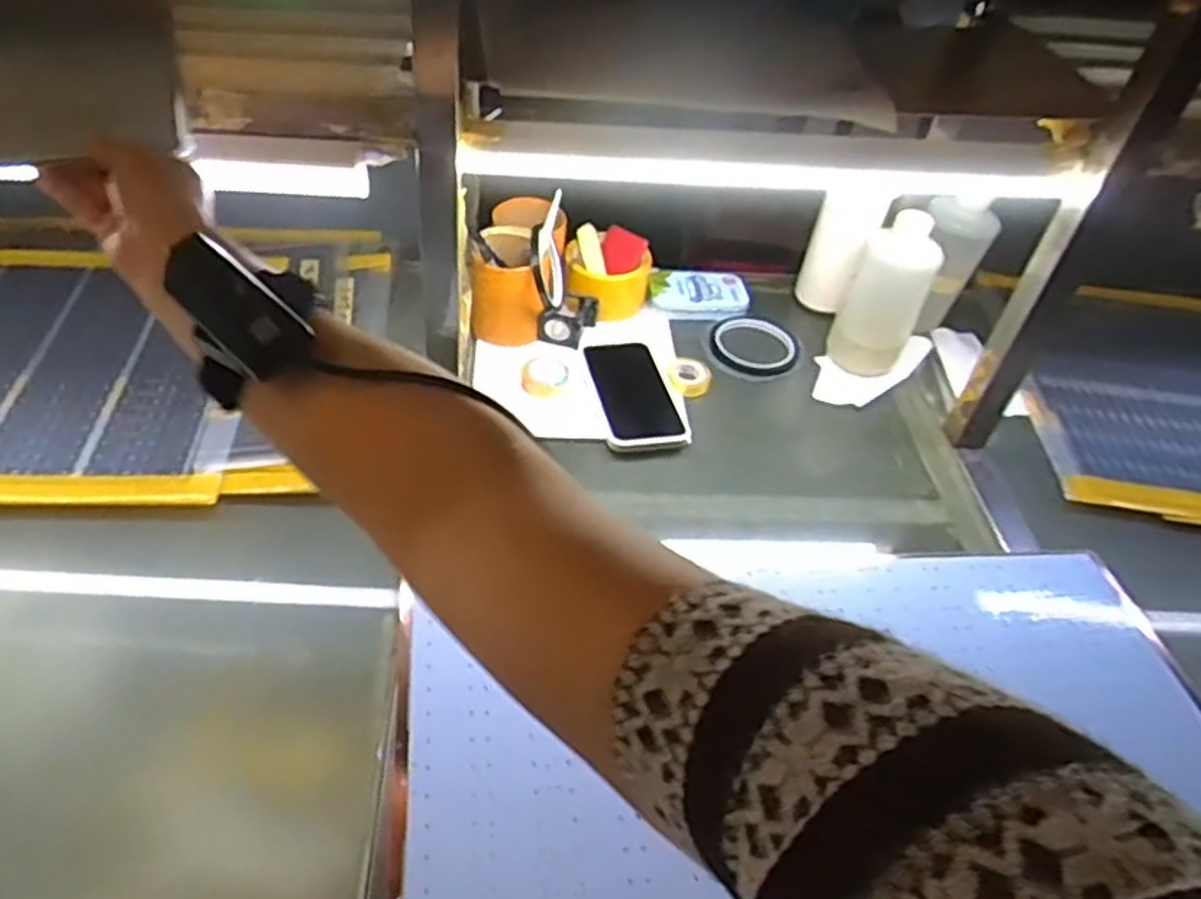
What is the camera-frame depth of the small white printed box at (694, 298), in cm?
94.4
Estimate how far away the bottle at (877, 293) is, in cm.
84.5
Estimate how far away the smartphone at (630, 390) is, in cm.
82.3
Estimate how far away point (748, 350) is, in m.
0.891
